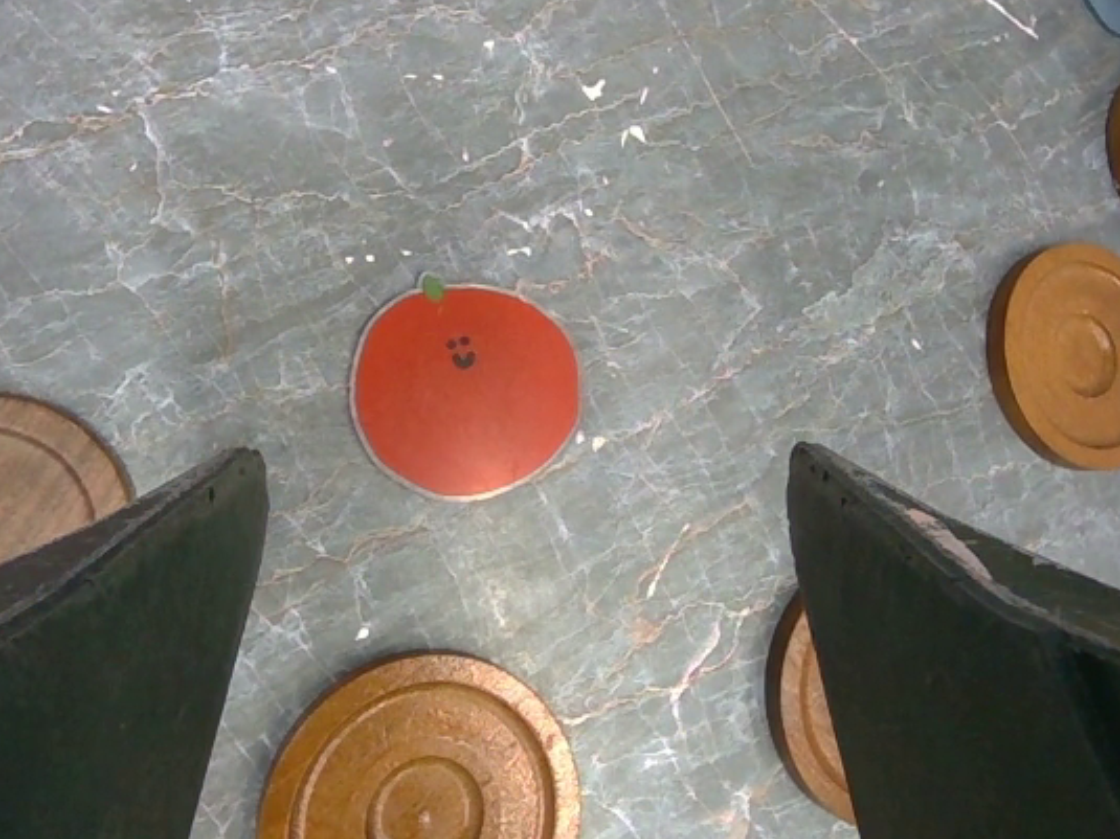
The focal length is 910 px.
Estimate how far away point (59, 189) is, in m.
0.30
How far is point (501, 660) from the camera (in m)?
0.33
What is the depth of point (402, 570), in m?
0.32
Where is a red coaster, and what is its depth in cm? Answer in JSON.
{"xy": [465, 375], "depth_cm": 33.5}
